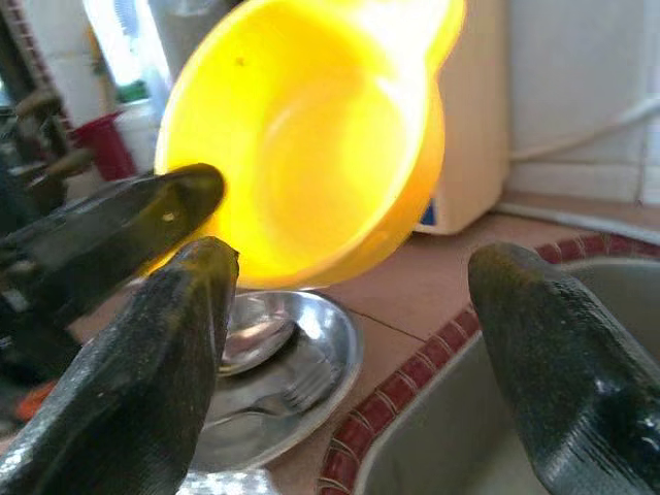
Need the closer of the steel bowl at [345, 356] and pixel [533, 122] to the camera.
steel bowl at [345, 356]
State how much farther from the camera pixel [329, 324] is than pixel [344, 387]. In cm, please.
6.4
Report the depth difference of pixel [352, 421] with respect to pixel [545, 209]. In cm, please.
-15.4
